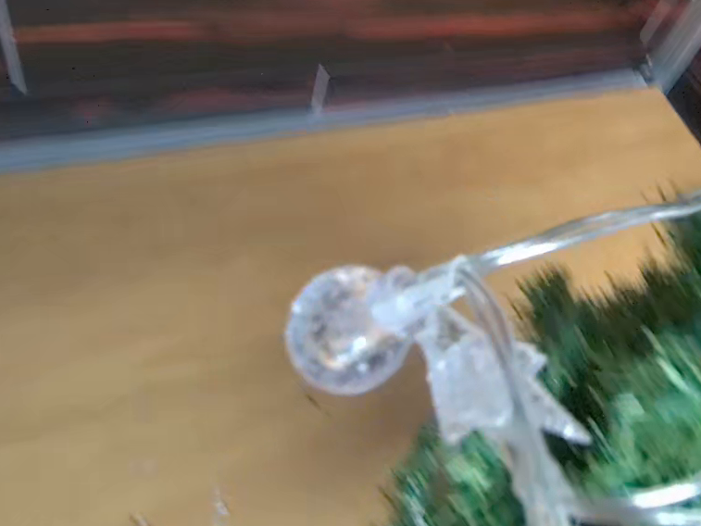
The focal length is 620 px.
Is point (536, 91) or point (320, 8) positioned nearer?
point (320, 8)

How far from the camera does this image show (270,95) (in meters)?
0.63

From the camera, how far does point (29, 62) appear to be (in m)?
0.53

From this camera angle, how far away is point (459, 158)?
26.10 inches

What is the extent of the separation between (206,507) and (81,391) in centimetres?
11.1

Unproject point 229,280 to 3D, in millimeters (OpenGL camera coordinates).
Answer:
(-85, -10, -557)

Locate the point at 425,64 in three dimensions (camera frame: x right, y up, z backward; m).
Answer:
(0.080, 0.200, -0.668)

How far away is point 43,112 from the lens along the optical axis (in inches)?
22.35

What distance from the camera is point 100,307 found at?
0.53 metres

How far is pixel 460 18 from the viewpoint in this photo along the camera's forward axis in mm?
621

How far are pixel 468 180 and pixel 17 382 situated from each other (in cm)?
38.1

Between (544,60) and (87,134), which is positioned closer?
(87,134)

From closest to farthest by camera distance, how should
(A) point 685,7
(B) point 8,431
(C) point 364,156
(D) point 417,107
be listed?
(B) point 8,431 → (C) point 364,156 → (D) point 417,107 → (A) point 685,7

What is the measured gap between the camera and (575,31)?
70.7 cm

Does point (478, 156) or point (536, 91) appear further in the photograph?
point (536, 91)

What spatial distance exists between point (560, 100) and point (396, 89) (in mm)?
223

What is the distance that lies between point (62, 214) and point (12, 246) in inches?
1.42

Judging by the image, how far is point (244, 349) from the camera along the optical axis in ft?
1.74

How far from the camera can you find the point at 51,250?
55.0 centimetres

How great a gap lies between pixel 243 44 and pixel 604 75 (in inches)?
19.22

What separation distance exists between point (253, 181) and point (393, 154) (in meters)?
0.14

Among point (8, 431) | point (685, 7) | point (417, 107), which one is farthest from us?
point (685, 7)

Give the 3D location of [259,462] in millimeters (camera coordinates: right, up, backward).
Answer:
(-52, -126, -491)
